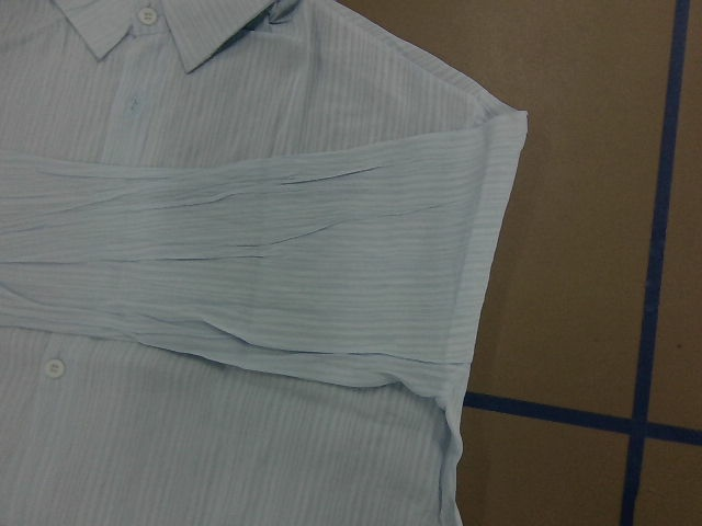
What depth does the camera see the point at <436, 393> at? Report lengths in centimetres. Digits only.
32.1
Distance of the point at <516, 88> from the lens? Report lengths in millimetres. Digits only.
361
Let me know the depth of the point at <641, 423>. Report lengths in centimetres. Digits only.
32.8
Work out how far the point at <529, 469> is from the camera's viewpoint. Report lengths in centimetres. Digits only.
32.5
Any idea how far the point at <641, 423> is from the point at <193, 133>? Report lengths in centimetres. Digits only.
35.9
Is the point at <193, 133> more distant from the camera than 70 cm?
no
